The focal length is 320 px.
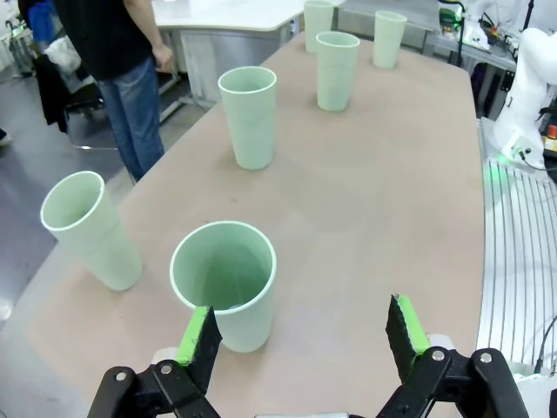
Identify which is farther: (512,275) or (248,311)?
(512,275)

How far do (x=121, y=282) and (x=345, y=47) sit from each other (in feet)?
1.826

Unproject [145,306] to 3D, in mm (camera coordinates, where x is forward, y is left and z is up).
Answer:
(392, 181, -126)

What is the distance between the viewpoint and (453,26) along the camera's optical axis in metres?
1.794

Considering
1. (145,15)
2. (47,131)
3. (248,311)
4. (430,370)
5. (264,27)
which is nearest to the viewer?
(430,370)

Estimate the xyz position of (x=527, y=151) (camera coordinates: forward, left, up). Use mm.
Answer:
(749, -775, 197)

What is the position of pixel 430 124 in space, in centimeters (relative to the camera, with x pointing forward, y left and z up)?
(64.7, -34.8, 20.7)

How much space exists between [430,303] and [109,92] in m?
1.382

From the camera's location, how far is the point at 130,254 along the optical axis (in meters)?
0.387

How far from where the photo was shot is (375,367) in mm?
340

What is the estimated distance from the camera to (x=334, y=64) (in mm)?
571

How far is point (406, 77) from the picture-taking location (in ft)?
2.607

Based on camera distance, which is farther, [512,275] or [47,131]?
[47,131]

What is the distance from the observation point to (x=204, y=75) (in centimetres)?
218.0

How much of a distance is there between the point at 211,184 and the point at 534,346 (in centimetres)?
71.9

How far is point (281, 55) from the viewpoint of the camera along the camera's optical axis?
863 millimetres

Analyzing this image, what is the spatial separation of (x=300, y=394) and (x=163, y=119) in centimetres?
228.9

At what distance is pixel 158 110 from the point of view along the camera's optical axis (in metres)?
1.297

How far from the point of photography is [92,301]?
0.394 m

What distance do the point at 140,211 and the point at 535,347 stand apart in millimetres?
808

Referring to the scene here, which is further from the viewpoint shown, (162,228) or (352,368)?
(162,228)

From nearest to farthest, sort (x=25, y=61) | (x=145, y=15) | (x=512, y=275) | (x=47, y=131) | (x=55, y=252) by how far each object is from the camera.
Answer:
(x=512, y=275)
(x=145, y=15)
(x=55, y=252)
(x=47, y=131)
(x=25, y=61)

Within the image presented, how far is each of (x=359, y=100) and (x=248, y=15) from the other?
0.890 metres
